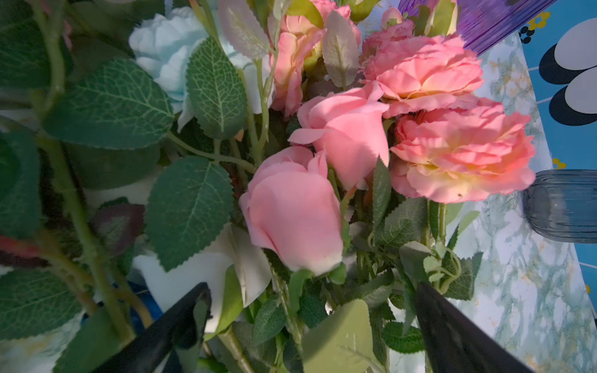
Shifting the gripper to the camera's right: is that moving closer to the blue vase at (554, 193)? yes
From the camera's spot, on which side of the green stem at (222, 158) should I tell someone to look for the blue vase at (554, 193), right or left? right
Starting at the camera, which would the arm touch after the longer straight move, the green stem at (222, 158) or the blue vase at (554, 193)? the blue vase
